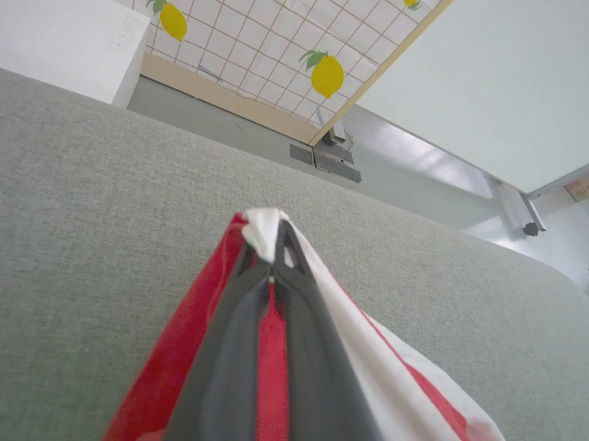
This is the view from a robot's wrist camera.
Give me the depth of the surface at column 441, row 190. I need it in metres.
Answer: 1.163 metres.
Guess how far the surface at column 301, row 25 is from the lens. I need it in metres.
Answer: 0.576 metres.
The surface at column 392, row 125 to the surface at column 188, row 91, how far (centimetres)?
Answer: 77.0 centimetres.
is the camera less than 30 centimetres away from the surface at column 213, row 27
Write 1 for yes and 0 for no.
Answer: 0
